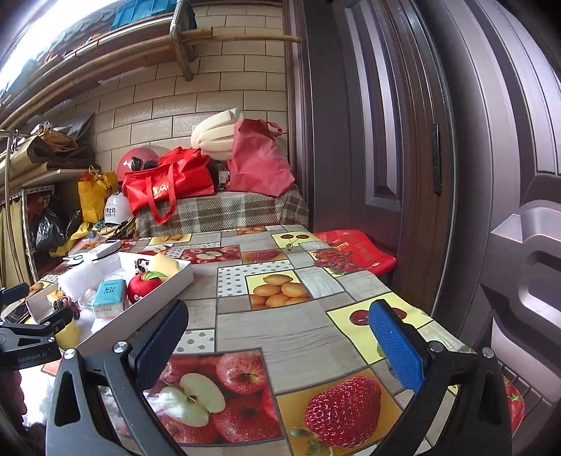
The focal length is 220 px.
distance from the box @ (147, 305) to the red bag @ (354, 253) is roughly 683 mm
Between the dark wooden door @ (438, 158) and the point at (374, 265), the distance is 430 mm.
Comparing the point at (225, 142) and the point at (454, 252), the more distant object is the point at (225, 142).
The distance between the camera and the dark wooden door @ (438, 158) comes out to 313 mm.
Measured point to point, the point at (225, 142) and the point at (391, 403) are 984 mm apart.
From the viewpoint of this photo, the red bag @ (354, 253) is 759 mm away.
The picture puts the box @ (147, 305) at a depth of 268 mm.
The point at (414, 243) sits 413 mm from the camera.
